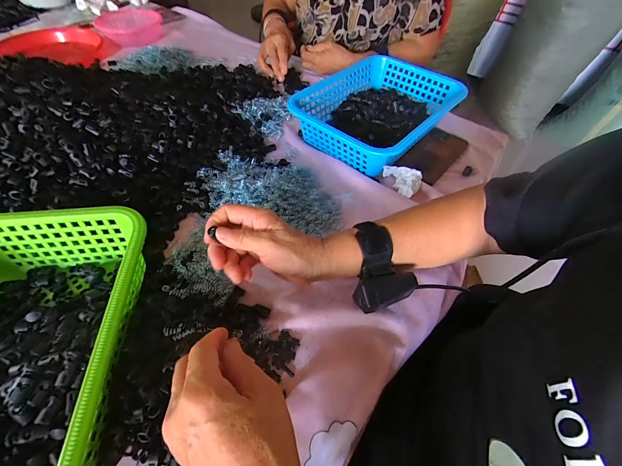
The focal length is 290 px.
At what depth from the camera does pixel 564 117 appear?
4.330 ft

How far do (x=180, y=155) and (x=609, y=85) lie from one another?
1660 mm

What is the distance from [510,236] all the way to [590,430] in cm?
19.0

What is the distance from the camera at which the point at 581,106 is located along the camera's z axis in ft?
4.16

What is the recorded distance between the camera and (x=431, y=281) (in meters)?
0.37

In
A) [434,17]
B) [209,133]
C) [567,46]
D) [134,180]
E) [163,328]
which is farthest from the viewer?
[567,46]

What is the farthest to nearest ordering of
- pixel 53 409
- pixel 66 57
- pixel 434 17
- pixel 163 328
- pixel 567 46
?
pixel 567 46 > pixel 66 57 > pixel 434 17 > pixel 163 328 > pixel 53 409

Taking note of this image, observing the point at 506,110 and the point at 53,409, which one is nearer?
the point at 53,409

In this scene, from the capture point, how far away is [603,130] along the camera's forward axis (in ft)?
3.91

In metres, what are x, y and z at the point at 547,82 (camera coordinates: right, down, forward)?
(1.050, -0.668, 1.268)

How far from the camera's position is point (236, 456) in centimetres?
16.3

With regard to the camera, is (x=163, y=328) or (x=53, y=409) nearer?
(x=53, y=409)

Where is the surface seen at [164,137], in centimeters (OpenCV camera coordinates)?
(-22.4, -14.6, 43.7)

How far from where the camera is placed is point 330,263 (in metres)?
0.30

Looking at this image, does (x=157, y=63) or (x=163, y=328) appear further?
(x=157, y=63)

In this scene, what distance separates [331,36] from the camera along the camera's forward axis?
71.3 centimetres

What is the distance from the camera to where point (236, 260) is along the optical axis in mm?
315

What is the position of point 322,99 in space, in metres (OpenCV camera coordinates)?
(0.023, -0.256, 0.549)

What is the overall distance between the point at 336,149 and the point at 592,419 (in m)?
0.43

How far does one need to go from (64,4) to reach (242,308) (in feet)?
4.27

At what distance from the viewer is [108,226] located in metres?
0.33

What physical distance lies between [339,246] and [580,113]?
158.5 cm

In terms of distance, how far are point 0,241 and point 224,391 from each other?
346 millimetres
